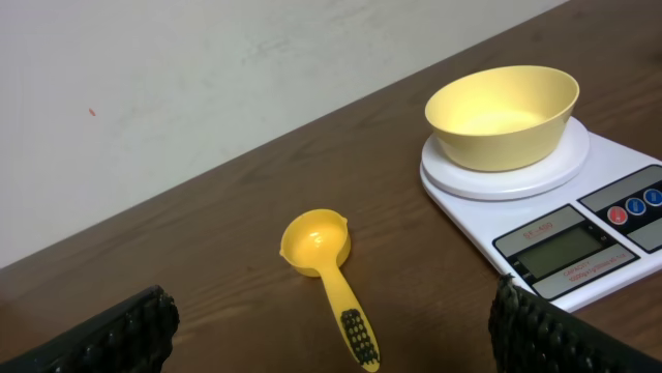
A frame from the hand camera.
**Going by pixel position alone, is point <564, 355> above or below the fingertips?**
below

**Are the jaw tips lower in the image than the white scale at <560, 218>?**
yes

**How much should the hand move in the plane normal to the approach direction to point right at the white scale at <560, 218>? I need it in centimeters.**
16.6cm right, then 5.6cm down

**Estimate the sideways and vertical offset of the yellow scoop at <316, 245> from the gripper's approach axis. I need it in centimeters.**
1.7cm left, then 11.6cm down

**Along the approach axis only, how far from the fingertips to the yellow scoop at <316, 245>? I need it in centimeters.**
18.9cm

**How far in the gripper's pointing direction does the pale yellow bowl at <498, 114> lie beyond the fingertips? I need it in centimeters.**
24.8cm

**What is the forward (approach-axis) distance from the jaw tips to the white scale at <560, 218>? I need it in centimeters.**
14.0cm

